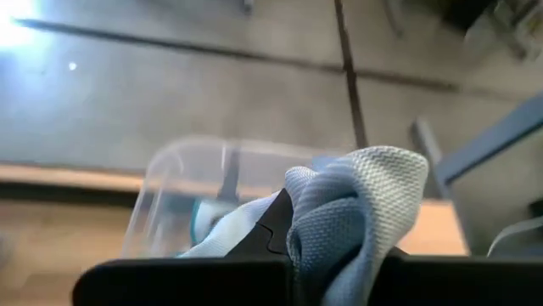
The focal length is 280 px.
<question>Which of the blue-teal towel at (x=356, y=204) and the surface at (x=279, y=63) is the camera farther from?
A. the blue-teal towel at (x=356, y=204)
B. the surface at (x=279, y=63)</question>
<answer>B.</answer>
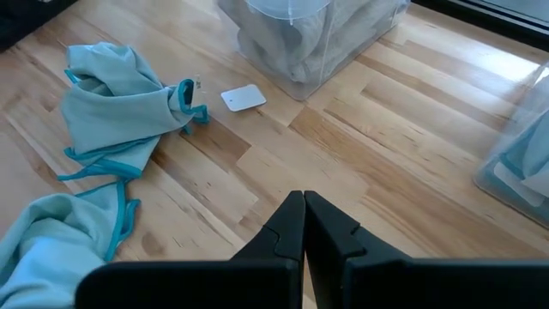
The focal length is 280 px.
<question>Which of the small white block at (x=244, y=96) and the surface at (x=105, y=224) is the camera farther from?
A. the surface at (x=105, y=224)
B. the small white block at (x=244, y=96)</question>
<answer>B.</answer>
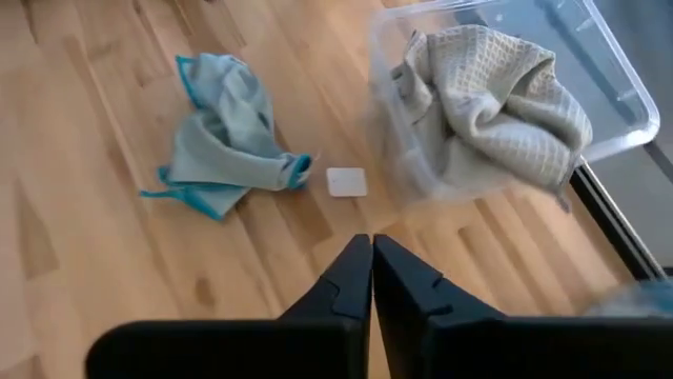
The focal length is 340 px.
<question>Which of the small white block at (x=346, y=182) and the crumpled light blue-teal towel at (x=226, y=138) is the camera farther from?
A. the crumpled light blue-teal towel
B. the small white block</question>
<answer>B.</answer>
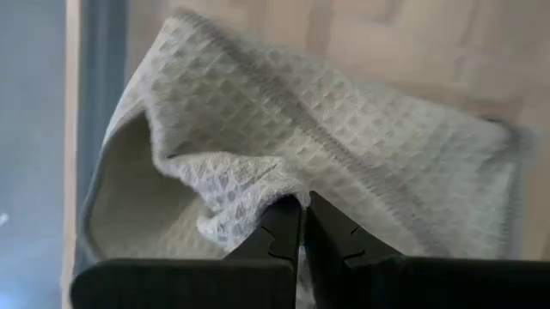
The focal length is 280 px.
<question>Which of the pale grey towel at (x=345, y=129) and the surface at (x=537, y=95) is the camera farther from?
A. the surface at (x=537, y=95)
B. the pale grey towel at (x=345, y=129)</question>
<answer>A.</answer>
